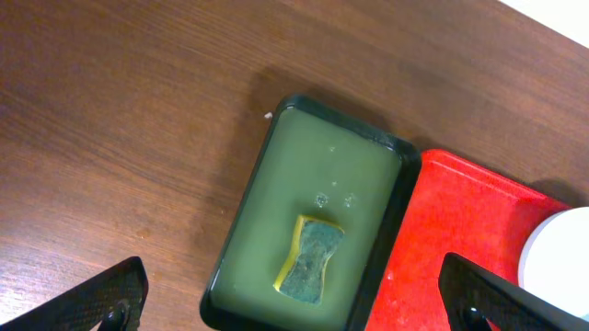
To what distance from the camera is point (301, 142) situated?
1.214 ft

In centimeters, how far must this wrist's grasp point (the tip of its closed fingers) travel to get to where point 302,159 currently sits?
27.8

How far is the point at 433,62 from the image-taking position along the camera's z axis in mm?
413

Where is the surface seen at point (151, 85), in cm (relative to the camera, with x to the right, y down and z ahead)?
(-16.7, -9.3, 34.5)

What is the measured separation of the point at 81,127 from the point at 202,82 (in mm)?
141

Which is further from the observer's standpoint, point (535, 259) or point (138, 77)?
point (535, 259)

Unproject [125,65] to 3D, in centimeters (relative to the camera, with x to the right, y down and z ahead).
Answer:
(-19.5, -11.5, 34.0)

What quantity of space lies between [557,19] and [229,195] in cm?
53.0

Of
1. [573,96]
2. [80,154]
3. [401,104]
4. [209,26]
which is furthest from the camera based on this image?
[573,96]

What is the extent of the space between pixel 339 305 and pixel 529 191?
311 millimetres

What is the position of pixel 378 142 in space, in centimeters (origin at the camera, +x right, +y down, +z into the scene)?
(10.7, -3.0, 38.6)

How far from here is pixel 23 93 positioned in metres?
0.320

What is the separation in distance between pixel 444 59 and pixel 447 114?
0.256ft

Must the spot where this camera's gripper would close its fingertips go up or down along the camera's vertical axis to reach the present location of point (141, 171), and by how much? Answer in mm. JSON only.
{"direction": "up", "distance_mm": 28}

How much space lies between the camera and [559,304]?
1.406 feet

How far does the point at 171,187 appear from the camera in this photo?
13.57 inches

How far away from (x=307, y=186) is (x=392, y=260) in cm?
15.0

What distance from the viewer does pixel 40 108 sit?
32.2 centimetres

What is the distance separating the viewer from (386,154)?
0.389 metres

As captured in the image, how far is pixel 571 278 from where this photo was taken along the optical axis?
1.424 feet

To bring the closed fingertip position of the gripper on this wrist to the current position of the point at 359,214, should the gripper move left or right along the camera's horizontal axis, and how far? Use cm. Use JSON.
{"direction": "right", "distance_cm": 8.2}

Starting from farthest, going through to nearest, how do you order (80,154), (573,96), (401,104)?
1. (573,96)
2. (401,104)
3. (80,154)

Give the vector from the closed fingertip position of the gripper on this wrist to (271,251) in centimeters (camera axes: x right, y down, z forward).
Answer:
(-2.8, 6.9, 26.4)

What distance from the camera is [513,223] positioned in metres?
0.425

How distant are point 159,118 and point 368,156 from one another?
0.847 feet

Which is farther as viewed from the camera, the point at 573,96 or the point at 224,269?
the point at 573,96
